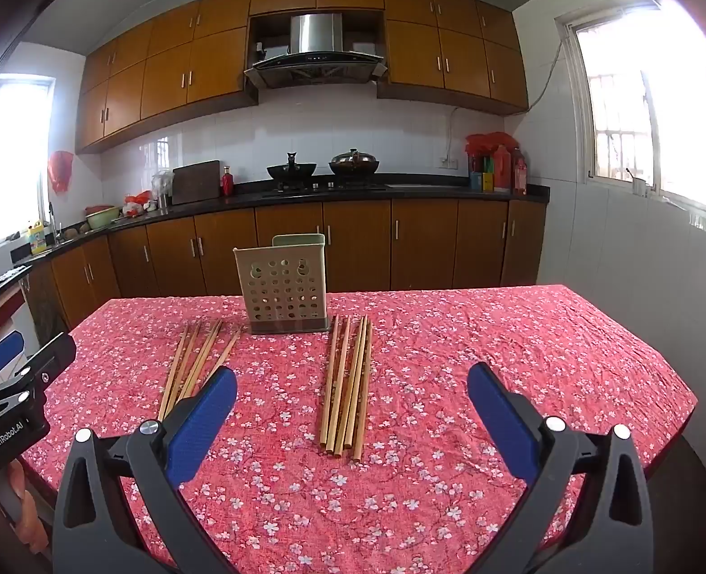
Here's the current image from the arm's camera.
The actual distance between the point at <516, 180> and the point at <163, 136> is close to 2.7 m.
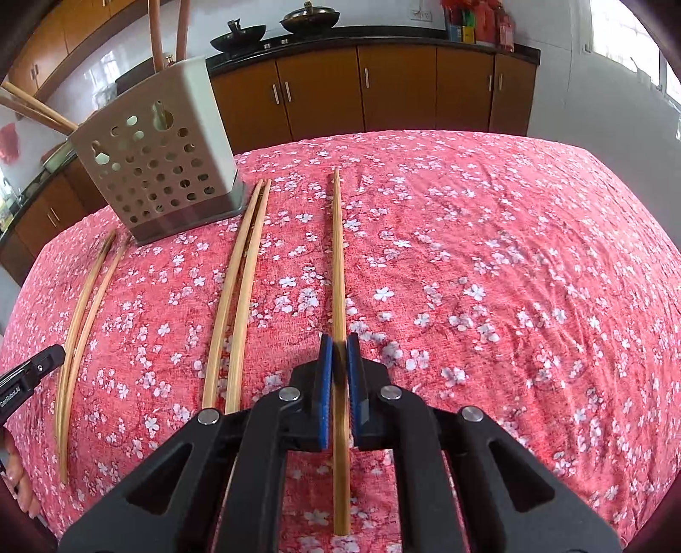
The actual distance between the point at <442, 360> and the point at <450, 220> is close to 0.1 m.
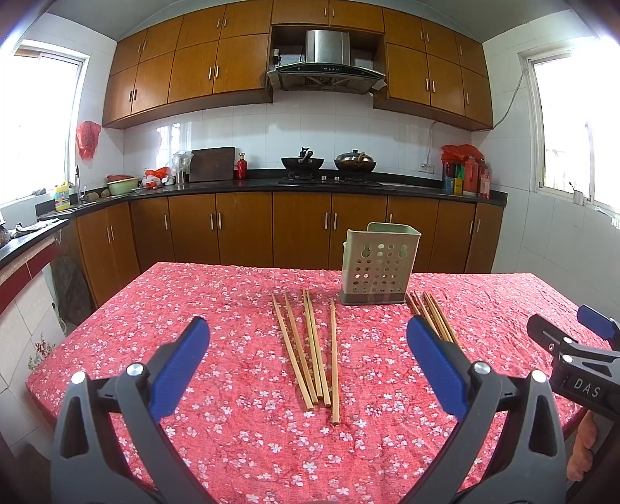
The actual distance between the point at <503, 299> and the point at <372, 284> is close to 0.4 m.
